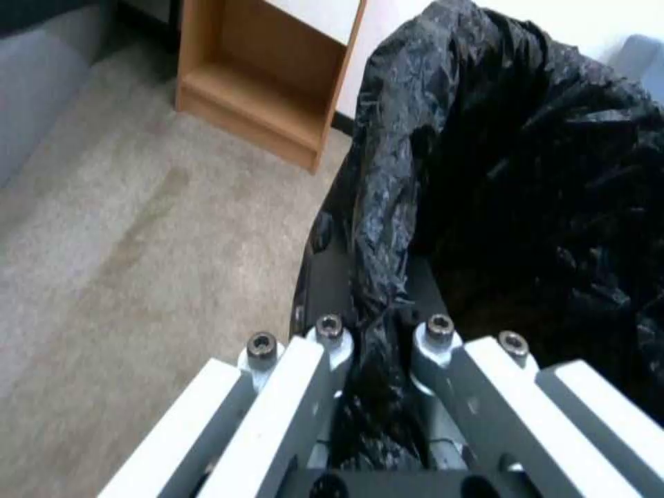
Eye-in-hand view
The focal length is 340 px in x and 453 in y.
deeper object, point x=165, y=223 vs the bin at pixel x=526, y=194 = point x=165, y=223
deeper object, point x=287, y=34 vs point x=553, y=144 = point x=287, y=34
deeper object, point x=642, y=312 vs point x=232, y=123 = point x=232, y=123
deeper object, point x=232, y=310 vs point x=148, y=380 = point x=232, y=310
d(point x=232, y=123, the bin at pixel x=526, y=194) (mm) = 837
